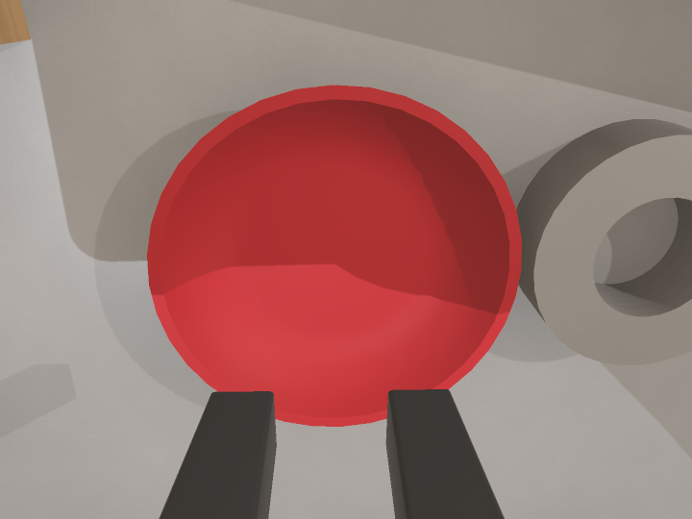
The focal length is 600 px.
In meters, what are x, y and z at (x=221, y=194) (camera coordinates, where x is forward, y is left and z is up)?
(0.146, 0.030, 0.016)

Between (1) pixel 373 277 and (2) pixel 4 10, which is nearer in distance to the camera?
(2) pixel 4 10

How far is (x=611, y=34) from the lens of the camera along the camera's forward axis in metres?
0.144

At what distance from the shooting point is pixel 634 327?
155 mm

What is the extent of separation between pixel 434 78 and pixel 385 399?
85 mm

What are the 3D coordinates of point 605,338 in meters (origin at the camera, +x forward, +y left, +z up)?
(0.156, -0.067, -0.021)

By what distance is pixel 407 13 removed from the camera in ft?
0.457

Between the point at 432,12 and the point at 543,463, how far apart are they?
0.144 meters

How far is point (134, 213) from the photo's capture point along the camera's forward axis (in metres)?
0.154

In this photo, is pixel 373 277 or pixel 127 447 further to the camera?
pixel 127 447

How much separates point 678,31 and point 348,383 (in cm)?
12.2

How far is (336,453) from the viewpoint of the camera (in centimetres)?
19.0

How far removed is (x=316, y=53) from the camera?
141 millimetres

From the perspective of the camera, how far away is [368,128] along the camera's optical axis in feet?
0.460

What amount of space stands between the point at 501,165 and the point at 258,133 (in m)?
0.063

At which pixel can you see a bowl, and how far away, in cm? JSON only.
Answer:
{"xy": [334, 253], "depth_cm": 15.8}

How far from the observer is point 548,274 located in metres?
0.147

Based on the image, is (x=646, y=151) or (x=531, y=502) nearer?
(x=646, y=151)
